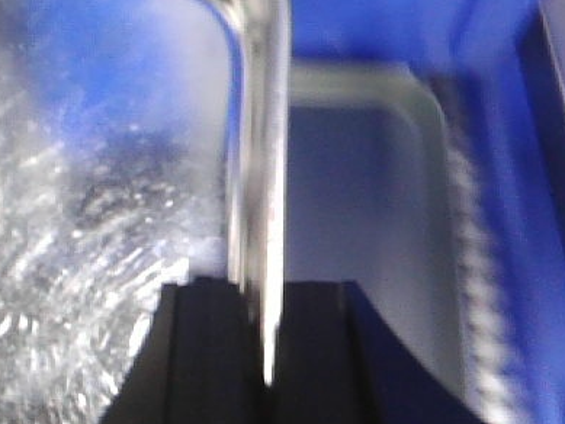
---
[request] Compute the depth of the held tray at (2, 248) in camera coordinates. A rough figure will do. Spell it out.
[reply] One hundred seventy-two millimetres
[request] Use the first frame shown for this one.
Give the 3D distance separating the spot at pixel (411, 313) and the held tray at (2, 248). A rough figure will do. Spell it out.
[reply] Two hundred fifteen millimetres
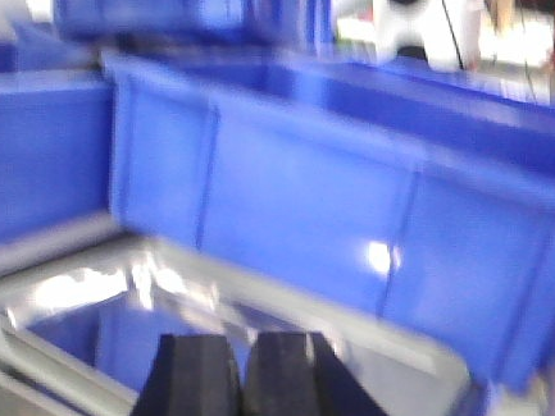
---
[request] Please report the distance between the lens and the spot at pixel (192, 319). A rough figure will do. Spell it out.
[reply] Five hundred thirty-seven millimetres
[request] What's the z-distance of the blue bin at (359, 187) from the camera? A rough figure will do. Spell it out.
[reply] Five hundred twenty-six millimetres
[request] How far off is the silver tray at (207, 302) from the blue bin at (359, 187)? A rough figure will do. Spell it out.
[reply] One hundred sixty-five millimetres
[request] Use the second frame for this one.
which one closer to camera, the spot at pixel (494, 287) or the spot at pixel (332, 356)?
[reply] The spot at pixel (332, 356)
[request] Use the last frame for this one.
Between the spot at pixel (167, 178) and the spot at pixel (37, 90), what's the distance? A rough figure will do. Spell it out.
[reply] One hundred forty-nine millimetres
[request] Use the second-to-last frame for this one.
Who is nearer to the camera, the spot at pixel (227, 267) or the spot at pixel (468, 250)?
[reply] The spot at pixel (227, 267)
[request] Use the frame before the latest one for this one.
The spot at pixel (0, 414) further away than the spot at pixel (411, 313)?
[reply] No
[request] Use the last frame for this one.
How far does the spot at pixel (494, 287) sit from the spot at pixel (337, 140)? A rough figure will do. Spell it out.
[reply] One hundred sixty-six millimetres
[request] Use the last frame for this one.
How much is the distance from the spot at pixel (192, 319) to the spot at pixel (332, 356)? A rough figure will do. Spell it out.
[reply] Four hundred forty-one millimetres
